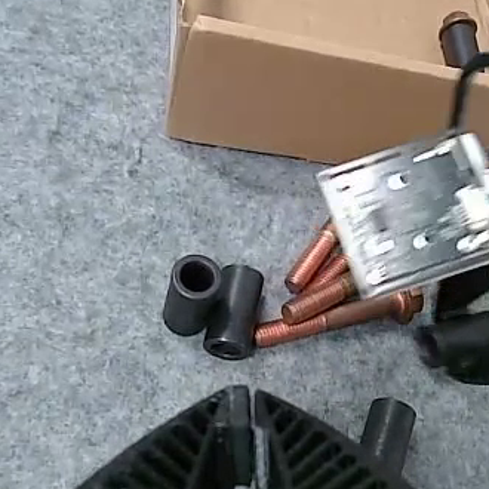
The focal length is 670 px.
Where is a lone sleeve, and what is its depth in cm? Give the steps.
Location: (384, 431)
Edges: (364, 429), (410, 440)
Apparent span = √((410 − 364)² + (440 − 429)²) = 47 px
True span ≈ 1.7 cm
Distance = focal length × true span ÷ apparent span = 670 × 1.7 ÷ 47 = 24.2 cm
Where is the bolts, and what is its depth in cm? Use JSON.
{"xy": [340, 294], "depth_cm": 25.7}
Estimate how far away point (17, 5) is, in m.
0.279
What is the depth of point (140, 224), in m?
0.262
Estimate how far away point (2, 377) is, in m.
0.228
